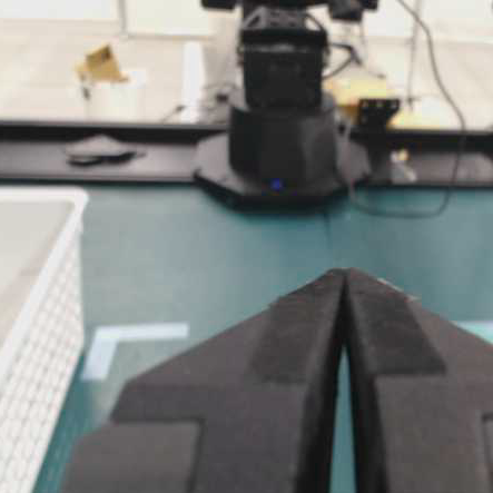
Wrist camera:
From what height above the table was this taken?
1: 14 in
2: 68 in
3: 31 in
1
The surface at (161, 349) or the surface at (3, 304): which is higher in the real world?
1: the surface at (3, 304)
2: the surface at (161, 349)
1
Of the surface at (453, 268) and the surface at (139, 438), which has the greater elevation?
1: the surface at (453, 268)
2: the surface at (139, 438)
2
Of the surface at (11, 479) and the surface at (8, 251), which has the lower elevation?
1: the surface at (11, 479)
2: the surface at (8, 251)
1
